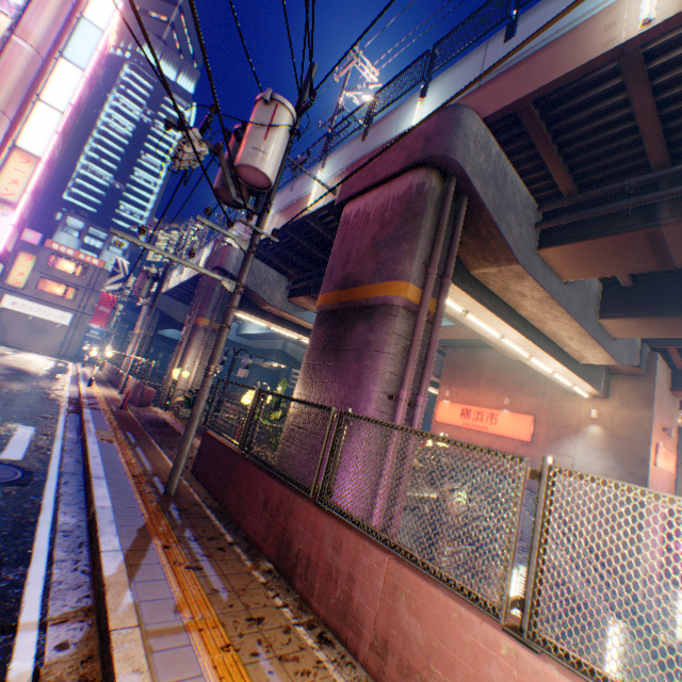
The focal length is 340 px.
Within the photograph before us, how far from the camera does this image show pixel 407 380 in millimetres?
6637

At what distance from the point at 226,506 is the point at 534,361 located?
521 inches

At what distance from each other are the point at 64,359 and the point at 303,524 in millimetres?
46939

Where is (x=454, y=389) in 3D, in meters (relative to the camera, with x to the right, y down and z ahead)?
(8.29, 3.54, 24.92)

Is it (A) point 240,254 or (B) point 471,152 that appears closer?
(B) point 471,152

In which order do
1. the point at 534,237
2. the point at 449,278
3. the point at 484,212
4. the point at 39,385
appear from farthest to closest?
the point at 39,385
the point at 534,237
the point at 484,212
the point at 449,278

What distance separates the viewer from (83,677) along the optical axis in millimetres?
2625

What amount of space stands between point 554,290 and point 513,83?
5628 mm

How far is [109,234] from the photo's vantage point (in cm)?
6650

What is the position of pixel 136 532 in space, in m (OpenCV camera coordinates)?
(-2.76, 2.59, 4.61)

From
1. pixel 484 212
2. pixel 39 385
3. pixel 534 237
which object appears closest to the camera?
pixel 484 212

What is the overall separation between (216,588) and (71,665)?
1371 mm

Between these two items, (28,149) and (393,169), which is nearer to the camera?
(393,169)

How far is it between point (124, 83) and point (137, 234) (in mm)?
29824

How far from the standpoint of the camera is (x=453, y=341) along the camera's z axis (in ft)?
86.7

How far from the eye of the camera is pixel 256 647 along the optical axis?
10.2 ft

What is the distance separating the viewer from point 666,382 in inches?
728

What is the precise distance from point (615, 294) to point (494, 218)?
7795 mm

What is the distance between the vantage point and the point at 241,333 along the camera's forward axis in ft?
130

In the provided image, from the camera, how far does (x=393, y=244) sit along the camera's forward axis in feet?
24.6

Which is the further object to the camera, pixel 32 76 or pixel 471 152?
pixel 32 76

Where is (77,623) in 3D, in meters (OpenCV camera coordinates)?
(-2.40, 2.58, 3.11)

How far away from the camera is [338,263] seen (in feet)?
29.6
